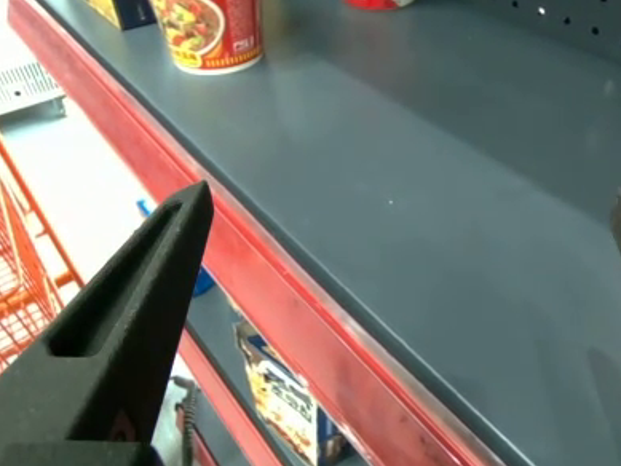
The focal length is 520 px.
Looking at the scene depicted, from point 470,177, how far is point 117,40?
31.4 cm

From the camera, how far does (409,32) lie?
42.3 cm

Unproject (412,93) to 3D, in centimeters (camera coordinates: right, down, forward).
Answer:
(7.0, -9.7, 35.8)

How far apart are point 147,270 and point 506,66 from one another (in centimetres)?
35.0

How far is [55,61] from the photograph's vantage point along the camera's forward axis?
0.483 metres

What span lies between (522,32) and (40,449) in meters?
0.442

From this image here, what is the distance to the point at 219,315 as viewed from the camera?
0.749 metres

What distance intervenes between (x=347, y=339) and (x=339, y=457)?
1.291ft

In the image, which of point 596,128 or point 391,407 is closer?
point 391,407

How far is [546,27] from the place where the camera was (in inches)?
15.88

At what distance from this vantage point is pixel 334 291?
0.243 metres

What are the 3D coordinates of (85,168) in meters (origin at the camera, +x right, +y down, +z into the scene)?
(-0.715, -0.210, 1.798)

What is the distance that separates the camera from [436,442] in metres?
0.191

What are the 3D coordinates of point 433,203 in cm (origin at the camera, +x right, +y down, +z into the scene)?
(6.6, -1.6, 27.8)

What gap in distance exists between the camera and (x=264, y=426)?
0.626 meters

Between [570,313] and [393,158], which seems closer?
[570,313]

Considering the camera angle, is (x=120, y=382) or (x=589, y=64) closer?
(x=120, y=382)

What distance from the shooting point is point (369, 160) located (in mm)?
308

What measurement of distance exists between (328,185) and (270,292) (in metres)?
0.069

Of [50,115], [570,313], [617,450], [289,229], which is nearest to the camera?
[617,450]

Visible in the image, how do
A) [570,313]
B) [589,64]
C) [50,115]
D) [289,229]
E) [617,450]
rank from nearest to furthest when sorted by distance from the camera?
[617,450], [570,313], [289,229], [589,64], [50,115]

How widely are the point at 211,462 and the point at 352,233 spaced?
33.58 inches

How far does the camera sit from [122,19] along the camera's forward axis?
451 mm
